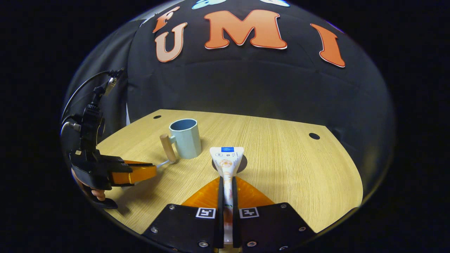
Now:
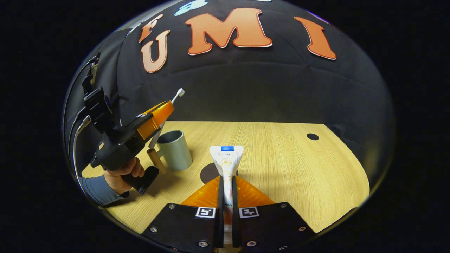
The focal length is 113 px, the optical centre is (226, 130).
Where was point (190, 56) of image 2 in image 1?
[206, 49]
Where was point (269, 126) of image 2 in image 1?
[275, 123]
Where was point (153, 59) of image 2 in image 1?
[167, 50]
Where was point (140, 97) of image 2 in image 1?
[150, 86]
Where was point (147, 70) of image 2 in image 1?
[160, 60]
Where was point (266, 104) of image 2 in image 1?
[274, 102]
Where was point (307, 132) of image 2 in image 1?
[309, 131]
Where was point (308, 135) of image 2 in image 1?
[310, 134]
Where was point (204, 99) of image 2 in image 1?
[215, 91]
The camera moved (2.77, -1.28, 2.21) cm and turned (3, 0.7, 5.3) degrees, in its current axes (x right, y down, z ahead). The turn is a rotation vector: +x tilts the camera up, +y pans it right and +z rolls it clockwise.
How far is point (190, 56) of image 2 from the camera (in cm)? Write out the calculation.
Match in image 1: (206, 49)
Lens distortion: too large to triangulate
Depth ~ 38.5 cm
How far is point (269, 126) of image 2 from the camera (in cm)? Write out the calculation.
Match in image 1: (275, 123)
Lens distortion: small
With the camera's turn undone = (275, 123) rotated by (-3, -0.7, -5.3) degrees = (273, 125)
Disparity in x = 273 - 269 = 4 px, too small to triangulate
Depth ~ 44.2 cm
